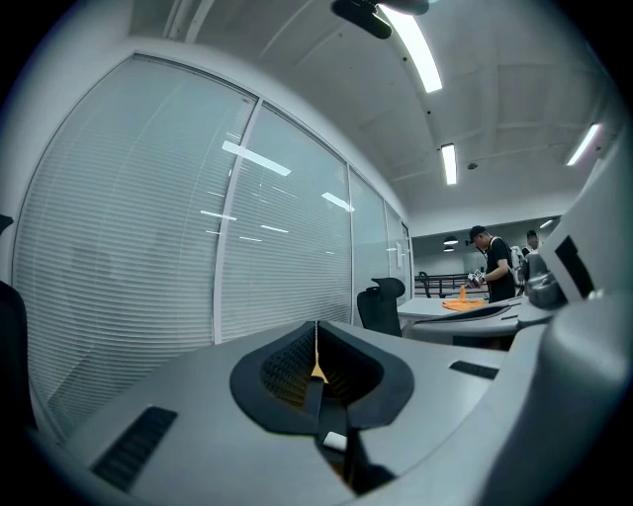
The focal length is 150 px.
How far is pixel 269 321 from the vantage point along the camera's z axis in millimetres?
731

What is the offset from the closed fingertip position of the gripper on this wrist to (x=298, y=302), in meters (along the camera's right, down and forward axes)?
(-0.119, 0.259, 0.773)

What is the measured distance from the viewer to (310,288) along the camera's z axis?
0.964 meters

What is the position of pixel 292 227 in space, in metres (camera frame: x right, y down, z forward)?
(-0.149, -0.149, 0.911)

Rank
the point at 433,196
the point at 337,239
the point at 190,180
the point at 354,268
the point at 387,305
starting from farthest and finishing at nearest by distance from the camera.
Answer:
the point at 433,196 > the point at 354,268 > the point at 337,239 > the point at 387,305 > the point at 190,180

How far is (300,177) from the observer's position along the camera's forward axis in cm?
100.2

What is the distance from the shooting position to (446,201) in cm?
321.0

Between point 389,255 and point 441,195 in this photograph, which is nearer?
point 389,255

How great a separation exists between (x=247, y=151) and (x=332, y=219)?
796mm

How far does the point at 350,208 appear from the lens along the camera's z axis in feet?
4.832

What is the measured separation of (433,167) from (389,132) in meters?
1.638

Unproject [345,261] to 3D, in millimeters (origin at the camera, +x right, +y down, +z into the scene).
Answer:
(257, 84, 1299)

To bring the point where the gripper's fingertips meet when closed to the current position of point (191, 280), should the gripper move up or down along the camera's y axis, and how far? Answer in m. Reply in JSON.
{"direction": "down", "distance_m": 0.062}

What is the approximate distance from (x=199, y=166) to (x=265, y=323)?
84.6 cm

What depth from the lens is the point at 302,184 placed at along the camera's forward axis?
3.316 feet

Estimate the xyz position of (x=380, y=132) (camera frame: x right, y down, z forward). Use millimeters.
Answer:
(1165, -2177, 2186)

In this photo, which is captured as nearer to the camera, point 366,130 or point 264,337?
point 264,337

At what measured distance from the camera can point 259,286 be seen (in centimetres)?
72.1

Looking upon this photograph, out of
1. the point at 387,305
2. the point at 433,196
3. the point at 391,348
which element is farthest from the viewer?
the point at 433,196

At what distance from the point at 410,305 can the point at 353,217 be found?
1213mm

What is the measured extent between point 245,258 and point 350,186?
134.6 cm

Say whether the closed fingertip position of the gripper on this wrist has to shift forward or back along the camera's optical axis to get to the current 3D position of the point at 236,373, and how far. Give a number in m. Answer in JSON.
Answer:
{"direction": "back", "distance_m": 0.062}

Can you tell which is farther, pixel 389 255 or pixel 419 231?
pixel 419 231

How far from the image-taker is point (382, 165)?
8.766ft

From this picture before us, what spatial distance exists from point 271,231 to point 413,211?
4.431m

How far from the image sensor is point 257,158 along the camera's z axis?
0.766 metres

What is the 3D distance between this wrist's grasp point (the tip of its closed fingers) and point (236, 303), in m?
0.665
